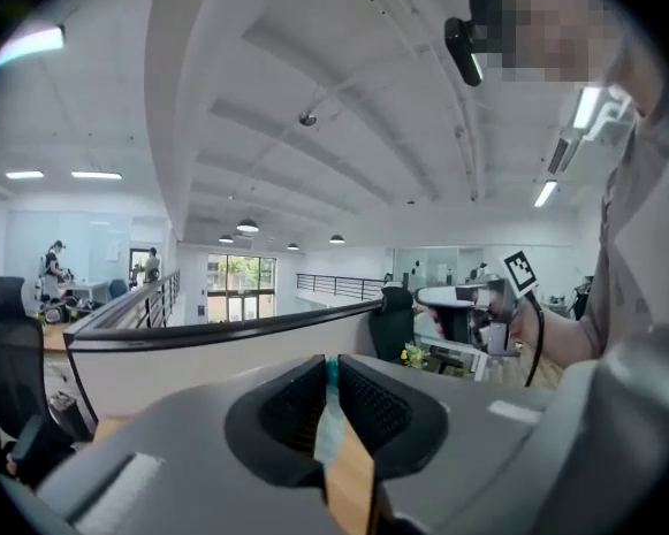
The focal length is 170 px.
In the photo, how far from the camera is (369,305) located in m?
1.191

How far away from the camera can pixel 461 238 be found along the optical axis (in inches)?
177.20

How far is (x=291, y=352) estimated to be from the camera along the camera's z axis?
2.348 feet

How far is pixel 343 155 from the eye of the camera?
356.6 cm

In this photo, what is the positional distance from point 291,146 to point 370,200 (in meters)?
3.584

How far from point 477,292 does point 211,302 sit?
855.7 centimetres

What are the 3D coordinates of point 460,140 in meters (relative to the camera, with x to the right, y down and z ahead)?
(2.054, -2.094, 2.129)

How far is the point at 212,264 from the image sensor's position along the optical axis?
6.468 m

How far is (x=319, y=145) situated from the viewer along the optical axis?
321.5 cm

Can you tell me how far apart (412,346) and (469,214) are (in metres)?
5.126

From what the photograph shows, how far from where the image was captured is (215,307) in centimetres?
667.2

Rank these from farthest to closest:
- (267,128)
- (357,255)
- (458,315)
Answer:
(357,255) > (267,128) > (458,315)

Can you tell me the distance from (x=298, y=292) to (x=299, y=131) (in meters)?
6.425

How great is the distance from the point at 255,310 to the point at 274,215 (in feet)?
14.072

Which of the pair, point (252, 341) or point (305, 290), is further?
point (305, 290)

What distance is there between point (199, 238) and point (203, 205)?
62.08 inches

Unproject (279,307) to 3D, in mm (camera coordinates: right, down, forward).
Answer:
(-2464, 1794, 7407)

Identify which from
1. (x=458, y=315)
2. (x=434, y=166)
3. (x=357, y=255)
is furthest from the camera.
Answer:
(x=357, y=255)

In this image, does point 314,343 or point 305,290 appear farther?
point 305,290

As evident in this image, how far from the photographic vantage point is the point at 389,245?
6.053 m

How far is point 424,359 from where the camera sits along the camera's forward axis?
1059mm

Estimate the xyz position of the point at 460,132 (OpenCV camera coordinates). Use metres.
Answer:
(1.938, -2.101, 1.959)

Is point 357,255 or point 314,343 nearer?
point 314,343
